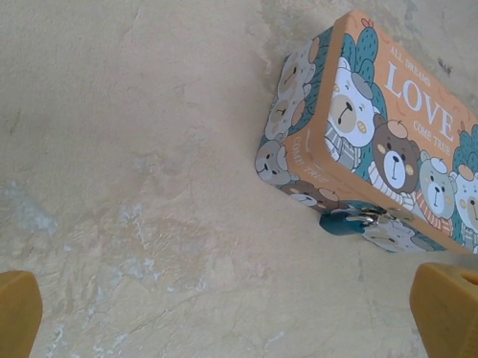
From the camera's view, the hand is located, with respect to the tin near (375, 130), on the left.
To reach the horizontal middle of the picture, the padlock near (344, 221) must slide left.
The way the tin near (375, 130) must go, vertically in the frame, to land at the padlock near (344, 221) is down.
